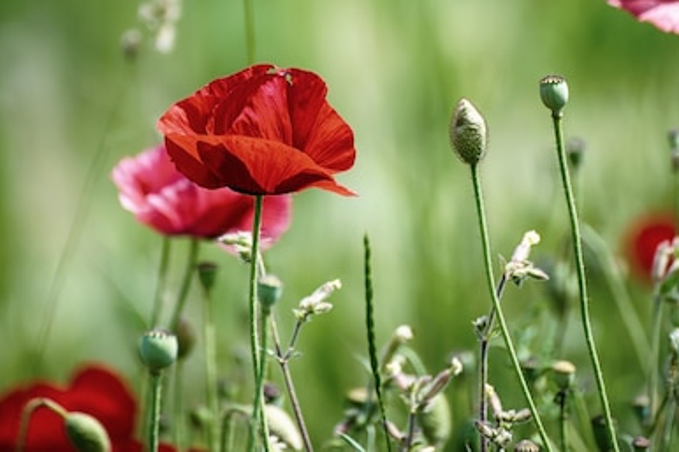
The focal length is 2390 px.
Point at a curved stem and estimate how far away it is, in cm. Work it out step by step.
Location: (581, 277)
Opposite edges: (556, 111), (609, 445)
Size in the image = sqrt((609 - 556)**2 + (445 - 111)**2) = 338 px
Actual size ~ 10.2 cm
Distance = focal length * actual size / size in the image = 2390 * 10.2 / 338 = 72.1 cm
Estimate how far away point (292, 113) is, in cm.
76.5
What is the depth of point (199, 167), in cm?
74.0
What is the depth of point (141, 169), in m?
0.87
